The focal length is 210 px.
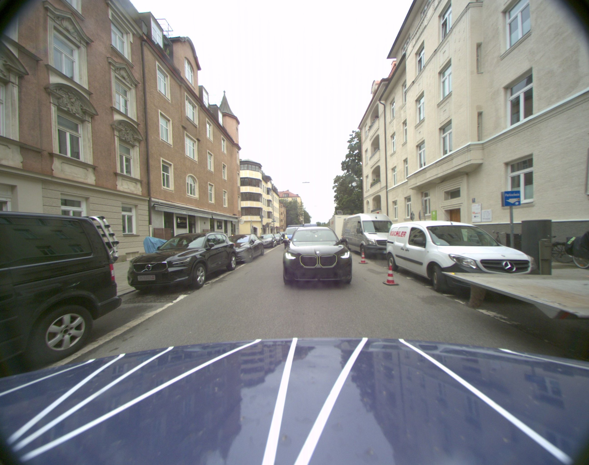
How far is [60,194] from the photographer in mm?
8414

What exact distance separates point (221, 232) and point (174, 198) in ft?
29.3

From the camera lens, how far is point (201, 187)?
781 inches

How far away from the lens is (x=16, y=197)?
708 cm

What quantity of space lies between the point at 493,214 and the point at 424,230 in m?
7.84

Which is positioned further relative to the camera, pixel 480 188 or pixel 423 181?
pixel 423 181

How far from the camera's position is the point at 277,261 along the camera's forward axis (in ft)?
38.4

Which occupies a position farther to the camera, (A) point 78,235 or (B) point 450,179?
(B) point 450,179

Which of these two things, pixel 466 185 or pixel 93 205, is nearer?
pixel 93 205

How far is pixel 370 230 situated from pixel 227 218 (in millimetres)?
18302

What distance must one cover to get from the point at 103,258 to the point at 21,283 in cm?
120

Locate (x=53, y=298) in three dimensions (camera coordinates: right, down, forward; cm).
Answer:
(-306, 80, 261)

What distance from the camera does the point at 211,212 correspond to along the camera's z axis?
21536 millimetres

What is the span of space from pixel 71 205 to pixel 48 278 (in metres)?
12.3

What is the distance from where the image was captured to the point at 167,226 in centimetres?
1554

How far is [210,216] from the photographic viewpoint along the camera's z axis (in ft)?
68.4

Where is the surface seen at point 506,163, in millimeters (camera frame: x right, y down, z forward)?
(9866, -3318, 9664)

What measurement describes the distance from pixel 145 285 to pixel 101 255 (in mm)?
1830

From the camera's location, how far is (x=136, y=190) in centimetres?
1218

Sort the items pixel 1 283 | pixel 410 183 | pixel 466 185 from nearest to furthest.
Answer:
pixel 1 283, pixel 466 185, pixel 410 183

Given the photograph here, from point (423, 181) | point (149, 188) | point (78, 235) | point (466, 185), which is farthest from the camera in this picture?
point (423, 181)

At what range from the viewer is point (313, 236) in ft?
23.7

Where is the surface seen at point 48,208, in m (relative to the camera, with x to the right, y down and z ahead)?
(-9.54, -1.00, 7.97)
